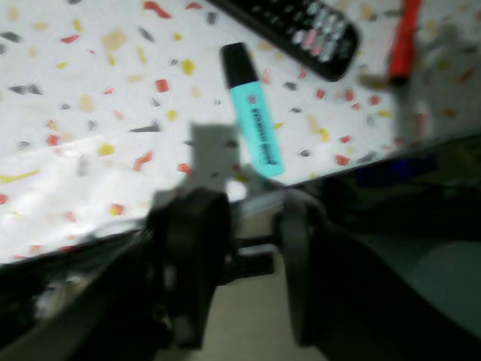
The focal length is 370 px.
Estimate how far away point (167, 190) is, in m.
0.283
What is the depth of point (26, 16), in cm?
24.8
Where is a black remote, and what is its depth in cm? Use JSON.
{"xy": [293, 20], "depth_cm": 28.5}
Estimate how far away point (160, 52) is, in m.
0.277
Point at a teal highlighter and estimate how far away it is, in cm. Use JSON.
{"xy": [253, 113], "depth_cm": 28.7}
